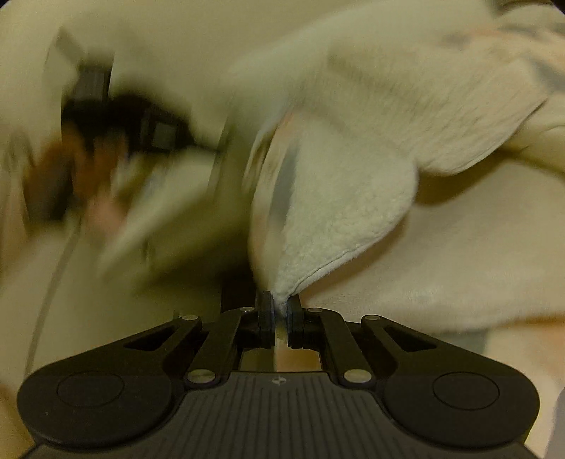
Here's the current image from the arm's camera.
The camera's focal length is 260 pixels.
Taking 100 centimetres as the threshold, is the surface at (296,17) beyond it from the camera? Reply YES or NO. NO
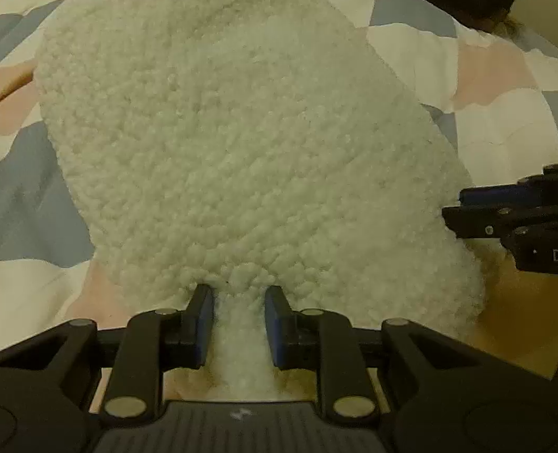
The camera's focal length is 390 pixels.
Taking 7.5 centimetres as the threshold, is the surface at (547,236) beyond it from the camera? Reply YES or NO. YES
